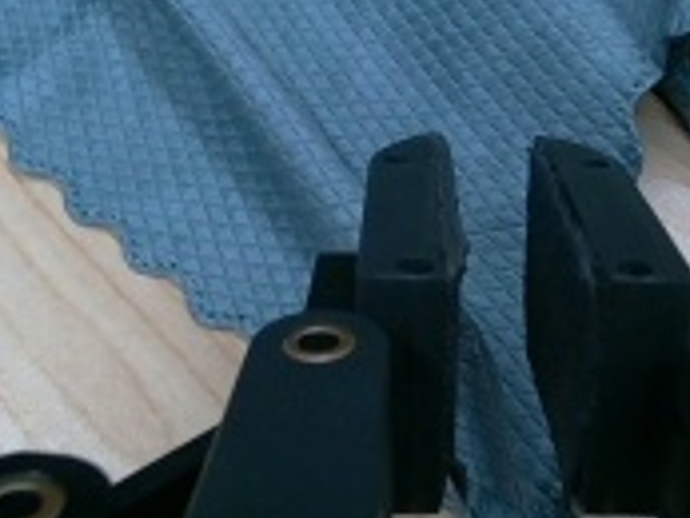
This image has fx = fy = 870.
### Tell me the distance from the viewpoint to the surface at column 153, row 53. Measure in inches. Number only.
6

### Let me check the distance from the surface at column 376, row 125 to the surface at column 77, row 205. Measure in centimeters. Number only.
5

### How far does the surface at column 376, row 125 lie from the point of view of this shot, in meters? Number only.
0.13

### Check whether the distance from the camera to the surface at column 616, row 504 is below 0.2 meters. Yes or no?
Yes.

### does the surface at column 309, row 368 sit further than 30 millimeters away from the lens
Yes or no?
Yes.

